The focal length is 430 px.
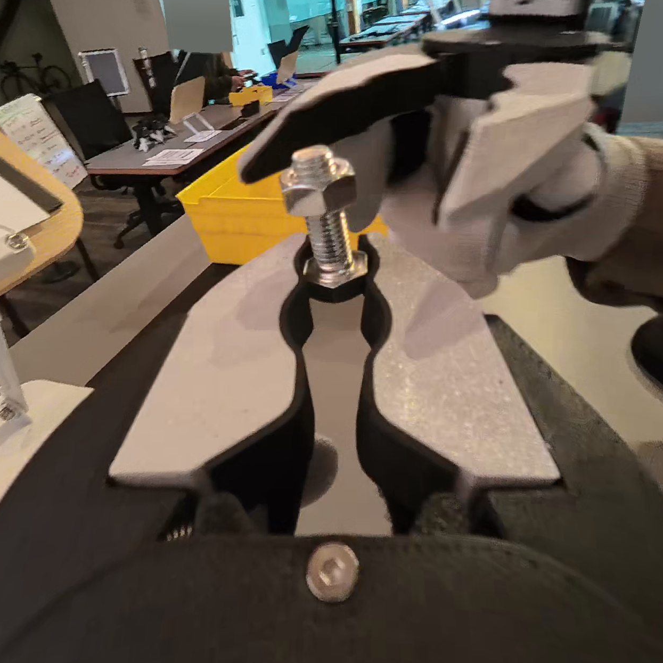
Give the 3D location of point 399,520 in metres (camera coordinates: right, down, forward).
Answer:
(0.044, 0.117, 0.293)

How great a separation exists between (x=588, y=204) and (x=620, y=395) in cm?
22.2

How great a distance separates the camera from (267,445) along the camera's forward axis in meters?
0.071

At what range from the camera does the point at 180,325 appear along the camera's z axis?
0.092m

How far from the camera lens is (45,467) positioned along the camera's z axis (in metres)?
0.068

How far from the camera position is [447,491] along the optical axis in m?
0.067

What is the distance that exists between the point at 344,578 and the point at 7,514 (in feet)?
0.152

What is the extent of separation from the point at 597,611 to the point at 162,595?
0.155 feet

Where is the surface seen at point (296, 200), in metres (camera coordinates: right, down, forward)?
(-0.008, -0.030, 0.091)

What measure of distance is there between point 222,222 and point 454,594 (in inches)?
19.89

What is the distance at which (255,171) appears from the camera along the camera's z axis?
0.360ft

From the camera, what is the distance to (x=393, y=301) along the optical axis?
0.317 feet

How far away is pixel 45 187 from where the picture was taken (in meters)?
0.325

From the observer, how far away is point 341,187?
90mm

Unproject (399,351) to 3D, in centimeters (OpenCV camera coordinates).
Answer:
(1.3, 0.3, 8.5)

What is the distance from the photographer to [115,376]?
8.1 cm
